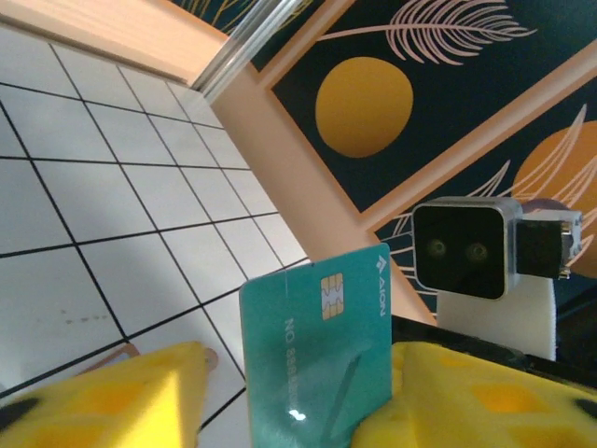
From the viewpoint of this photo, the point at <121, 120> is 19.5 inches away.
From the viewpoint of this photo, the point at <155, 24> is 23.5 inches away.
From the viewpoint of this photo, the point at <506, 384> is 2.8 inches away.
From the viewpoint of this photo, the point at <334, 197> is 27.6 inches away.
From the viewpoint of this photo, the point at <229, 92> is 30.5 inches away.
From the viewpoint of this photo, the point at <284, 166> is 29.0 inches away.
